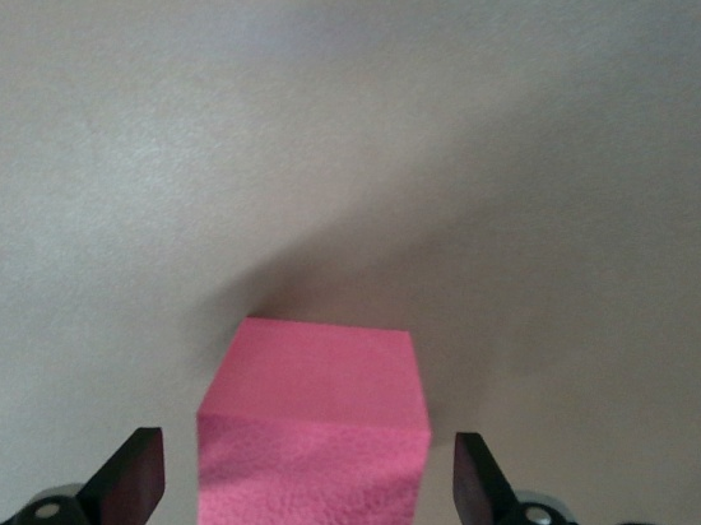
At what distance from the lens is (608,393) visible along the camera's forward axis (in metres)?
0.19

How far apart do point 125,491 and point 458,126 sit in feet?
0.46

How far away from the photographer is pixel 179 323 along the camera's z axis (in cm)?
18.2

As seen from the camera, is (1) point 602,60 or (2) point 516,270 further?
(2) point 516,270

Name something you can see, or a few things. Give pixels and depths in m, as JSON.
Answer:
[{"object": "pink block", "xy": [311, 456], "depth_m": 0.129}]

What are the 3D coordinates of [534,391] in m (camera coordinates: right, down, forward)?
(0.071, 0.050, 0.191)

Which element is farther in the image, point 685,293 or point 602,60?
point 685,293

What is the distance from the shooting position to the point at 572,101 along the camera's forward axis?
0.514 feet

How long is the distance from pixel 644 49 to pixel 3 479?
0.955ft

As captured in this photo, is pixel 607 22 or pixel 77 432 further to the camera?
pixel 77 432

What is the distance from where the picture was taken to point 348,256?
0.17 metres

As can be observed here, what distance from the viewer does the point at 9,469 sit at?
0.20m

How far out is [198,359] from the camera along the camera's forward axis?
0.19 meters

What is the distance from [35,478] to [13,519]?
130mm

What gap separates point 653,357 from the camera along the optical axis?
18.6 centimetres

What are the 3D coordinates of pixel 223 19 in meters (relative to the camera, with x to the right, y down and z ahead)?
(-0.038, -0.073, 0.149)

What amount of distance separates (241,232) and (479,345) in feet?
0.32

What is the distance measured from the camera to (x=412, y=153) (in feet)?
0.53
